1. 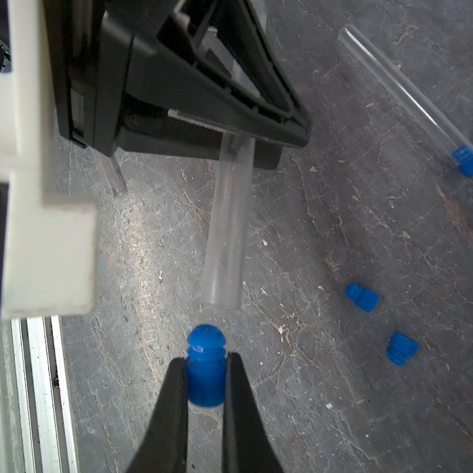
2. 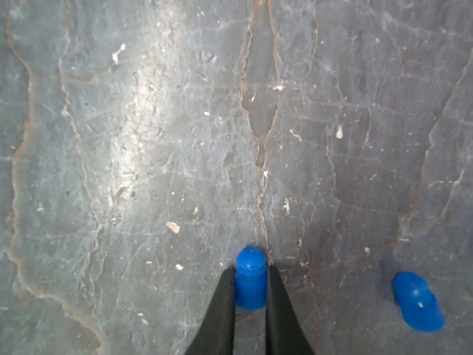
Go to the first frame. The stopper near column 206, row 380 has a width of 1.4 centimeters.
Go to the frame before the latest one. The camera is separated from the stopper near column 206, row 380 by 8.7 centimeters.
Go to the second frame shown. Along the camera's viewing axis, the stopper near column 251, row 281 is 8.9 centimeters out.
